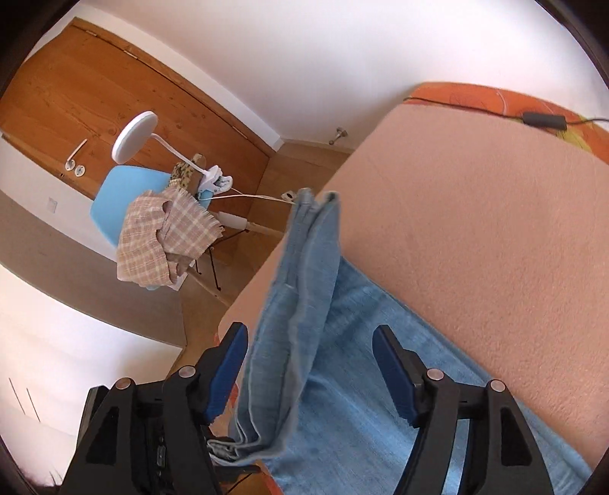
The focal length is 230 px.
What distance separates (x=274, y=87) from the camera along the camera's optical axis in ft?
2.49

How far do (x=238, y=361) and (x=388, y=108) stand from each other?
652 mm

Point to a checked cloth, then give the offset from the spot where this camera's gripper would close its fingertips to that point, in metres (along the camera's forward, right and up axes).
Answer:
(164, 237), offset (0.368, -0.353, 0.103)

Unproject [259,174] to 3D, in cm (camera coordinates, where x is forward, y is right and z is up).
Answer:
(136.8, -29.6, 55.9)

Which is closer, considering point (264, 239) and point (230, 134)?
point (264, 239)

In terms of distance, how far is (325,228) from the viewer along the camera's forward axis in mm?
217

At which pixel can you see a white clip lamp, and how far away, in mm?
[136, 133], 238 mm

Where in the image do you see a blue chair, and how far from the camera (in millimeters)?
(122, 191), 674 millimeters

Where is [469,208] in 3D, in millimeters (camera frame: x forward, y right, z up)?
(186, 159, 55)

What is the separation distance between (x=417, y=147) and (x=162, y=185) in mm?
861

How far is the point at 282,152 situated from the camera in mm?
1354

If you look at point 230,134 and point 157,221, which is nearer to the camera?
point 157,221

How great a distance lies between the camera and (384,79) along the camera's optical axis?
0.39 metres

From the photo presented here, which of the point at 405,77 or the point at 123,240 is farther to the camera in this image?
the point at 123,240

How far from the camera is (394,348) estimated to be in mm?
89

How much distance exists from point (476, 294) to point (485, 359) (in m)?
0.06

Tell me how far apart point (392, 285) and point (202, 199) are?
1.771ft

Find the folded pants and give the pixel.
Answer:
(304,304)

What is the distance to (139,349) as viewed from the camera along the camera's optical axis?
104.1cm

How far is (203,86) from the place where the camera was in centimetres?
97.7

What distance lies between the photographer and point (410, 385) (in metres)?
0.07
